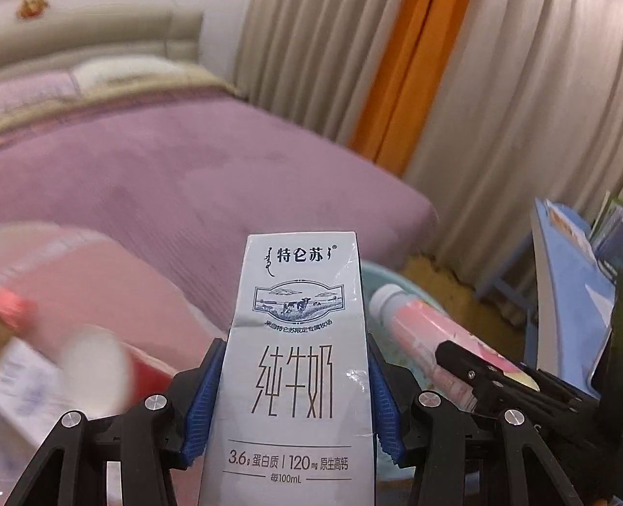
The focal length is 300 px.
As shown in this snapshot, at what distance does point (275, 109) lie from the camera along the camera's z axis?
2.13 metres

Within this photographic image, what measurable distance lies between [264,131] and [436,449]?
1.31 m

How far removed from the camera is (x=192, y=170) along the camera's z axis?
31.46 inches

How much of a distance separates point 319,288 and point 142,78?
5.550ft

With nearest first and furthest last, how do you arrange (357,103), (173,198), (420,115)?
(173,198) < (420,115) < (357,103)

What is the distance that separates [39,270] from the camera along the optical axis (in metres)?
0.20

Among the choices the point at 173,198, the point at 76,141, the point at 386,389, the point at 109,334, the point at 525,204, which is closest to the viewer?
the point at 386,389

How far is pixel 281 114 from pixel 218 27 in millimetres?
1011

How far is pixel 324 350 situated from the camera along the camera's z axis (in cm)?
10.7

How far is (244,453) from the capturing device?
78 mm

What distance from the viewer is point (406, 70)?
1.46 m

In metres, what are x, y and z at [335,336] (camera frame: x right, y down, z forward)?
(0.009, 0.031, 0.111)

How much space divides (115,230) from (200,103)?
46.41 inches

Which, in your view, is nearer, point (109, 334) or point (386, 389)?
point (386, 389)

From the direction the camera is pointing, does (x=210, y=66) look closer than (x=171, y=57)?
No

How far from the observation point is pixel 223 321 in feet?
1.50

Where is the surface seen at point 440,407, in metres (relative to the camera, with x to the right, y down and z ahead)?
(0.037, 0.043, 0.071)

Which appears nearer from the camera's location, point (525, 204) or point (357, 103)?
point (525, 204)

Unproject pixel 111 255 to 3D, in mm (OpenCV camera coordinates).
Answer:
(-193, 0, 243)

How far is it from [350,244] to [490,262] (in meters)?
1.76

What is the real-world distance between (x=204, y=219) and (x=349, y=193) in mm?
485

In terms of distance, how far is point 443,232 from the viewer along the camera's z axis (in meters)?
1.71

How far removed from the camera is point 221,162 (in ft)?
2.89
